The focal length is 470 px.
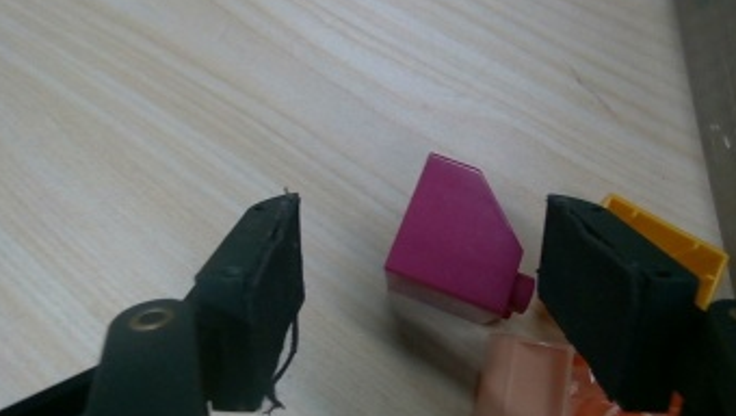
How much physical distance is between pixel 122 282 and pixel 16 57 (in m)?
0.100

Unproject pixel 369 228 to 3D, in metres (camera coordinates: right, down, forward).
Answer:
(0.000, 0.006, 0.145)

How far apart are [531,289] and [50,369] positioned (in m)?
0.135

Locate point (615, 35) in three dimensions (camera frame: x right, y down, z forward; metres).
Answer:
(0.087, -0.060, 0.160)

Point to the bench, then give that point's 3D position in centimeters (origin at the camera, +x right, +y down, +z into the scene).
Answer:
(141,68), at (-8.1, -5.0, 16.9)

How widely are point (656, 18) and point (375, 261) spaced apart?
0.431 feet

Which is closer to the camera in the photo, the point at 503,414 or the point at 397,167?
the point at 503,414

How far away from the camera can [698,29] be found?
0.158m

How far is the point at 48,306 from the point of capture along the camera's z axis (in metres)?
0.144

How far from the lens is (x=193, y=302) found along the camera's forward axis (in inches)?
2.66

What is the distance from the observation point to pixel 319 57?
0.542 ft

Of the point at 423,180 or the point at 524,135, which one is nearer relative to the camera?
the point at 423,180

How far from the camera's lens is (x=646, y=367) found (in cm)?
6.9

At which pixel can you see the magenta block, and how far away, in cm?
(455,235), 11.0 cm

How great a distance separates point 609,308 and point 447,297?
4.2 centimetres

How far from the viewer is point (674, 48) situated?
6.17 inches

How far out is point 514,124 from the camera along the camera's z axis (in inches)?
5.98

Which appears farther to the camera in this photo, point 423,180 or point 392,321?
point 392,321

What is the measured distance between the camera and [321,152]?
0.504ft
